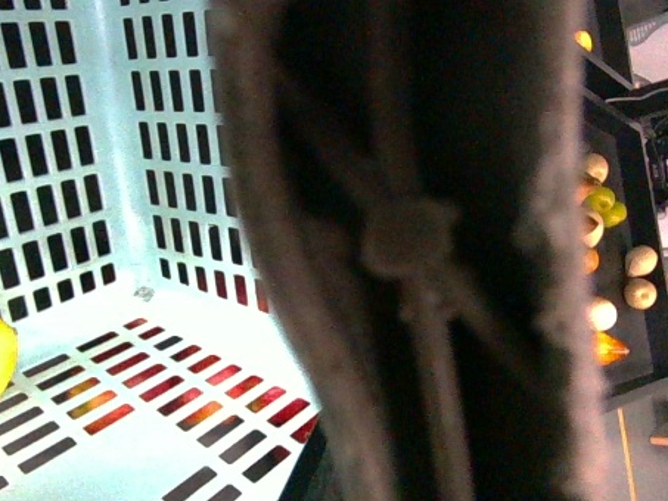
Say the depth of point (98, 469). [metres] about 0.248 m
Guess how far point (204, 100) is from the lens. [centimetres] about 28.1 cm
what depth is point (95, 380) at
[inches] about 11.7 in
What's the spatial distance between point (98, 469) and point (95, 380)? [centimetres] about 5.9 cm
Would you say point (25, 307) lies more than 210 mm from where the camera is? yep
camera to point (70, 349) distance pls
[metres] about 0.321 m
